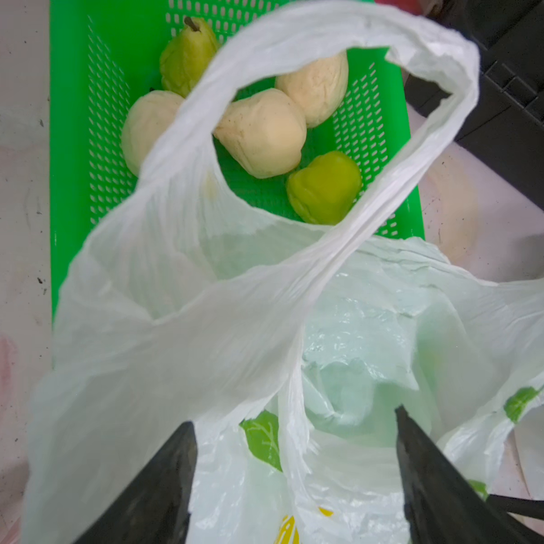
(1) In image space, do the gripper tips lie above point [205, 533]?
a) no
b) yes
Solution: b) yes
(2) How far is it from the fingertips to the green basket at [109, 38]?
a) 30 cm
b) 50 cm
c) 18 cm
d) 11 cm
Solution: a) 30 cm
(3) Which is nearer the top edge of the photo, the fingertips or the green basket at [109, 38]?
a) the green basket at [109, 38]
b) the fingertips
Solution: a) the green basket at [109, 38]
